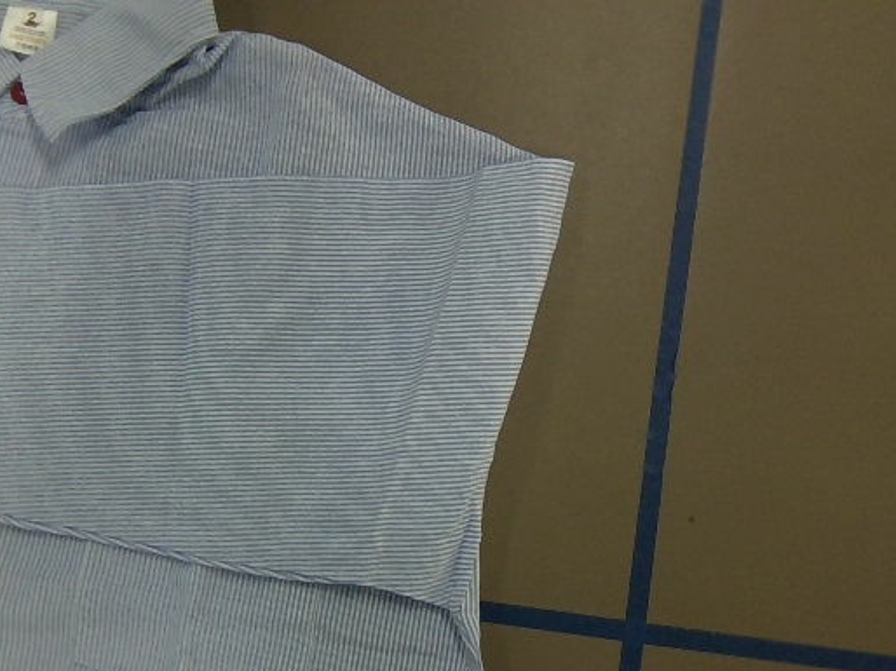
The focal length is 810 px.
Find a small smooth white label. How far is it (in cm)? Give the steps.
Location: (30, 27)
Edges: (3, 26), (52, 34)
Size in pixels = sqrt((52 - 3)^2 + (34 - 26)^2) = 50 px
Physical size: about 2.6 cm
Depth = focal length * physical size / size in pixels = 810 * 2.6 / 50 = 42.1 cm
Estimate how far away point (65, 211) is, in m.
0.397
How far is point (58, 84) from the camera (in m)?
0.393
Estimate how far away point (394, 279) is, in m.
0.393
